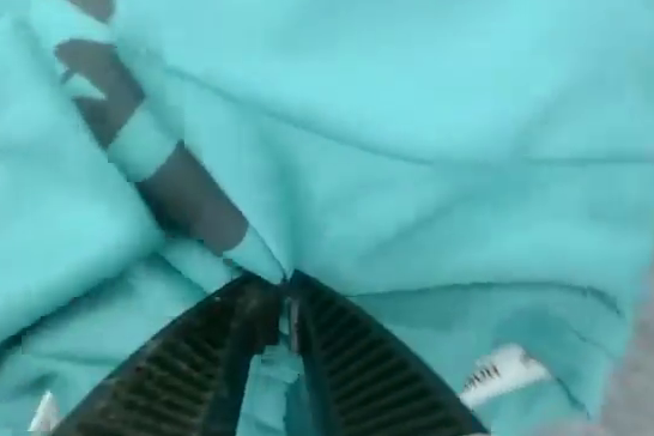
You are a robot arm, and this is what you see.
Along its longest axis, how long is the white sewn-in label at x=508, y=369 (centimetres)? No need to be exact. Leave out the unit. 2
